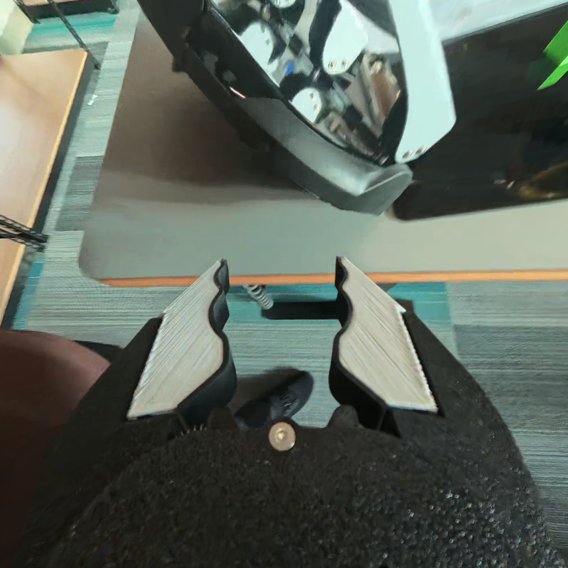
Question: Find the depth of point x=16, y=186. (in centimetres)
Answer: 120.1

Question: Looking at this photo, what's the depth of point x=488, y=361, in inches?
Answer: 35.2

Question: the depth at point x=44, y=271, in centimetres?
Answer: 115.4

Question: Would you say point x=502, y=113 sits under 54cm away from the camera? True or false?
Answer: True

